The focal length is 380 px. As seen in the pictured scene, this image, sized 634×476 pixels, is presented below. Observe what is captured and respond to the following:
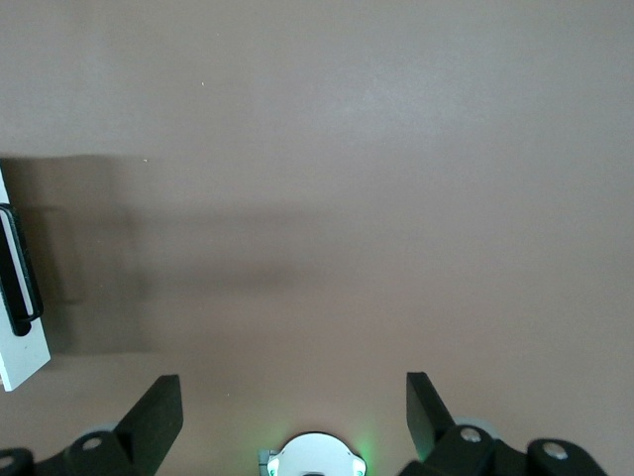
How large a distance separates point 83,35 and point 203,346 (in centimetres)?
54.1

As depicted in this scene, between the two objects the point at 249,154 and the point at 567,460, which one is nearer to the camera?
the point at 567,460

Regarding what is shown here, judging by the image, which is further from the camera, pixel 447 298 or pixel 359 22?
pixel 447 298

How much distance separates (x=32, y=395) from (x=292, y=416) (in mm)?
502

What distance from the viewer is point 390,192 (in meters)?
0.62

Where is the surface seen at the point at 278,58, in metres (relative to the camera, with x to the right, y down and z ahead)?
(-0.062, -0.276, 0.580)

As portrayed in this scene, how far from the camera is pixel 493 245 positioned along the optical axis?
0.63 m

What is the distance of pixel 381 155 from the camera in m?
0.61

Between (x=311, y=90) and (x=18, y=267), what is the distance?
486 mm

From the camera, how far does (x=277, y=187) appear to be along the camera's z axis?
624 millimetres

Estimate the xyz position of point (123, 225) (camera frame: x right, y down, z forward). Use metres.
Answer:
(-0.333, -0.024, 0.647)

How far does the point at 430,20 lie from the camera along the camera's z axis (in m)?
0.56

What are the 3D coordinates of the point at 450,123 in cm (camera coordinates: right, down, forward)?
(20.3, -18.0, 59.3)

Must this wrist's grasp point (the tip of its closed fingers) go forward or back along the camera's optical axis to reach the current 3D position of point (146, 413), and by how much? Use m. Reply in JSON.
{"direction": "back", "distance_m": 0.043}

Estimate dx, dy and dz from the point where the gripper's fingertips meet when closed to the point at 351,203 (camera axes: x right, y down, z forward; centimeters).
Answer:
(6.2, -11.8, 46.2)

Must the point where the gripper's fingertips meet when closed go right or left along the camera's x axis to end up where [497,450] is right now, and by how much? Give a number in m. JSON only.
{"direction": "right", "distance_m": 0.058}

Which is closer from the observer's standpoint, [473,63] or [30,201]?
[473,63]

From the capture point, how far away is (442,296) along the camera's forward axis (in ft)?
2.15

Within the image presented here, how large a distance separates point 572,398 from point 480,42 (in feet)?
2.08

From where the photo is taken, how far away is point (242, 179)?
0.62 metres

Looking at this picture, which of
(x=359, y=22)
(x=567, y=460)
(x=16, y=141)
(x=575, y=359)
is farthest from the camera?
(x=575, y=359)

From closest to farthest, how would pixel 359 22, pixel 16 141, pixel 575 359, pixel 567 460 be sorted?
pixel 567 460 → pixel 359 22 → pixel 16 141 → pixel 575 359

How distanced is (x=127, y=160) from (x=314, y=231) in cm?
32.8

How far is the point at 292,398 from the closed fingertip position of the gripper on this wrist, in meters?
0.59

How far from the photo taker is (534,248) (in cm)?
63.1

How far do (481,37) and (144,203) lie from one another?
590 millimetres

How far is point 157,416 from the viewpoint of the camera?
0.414 ft
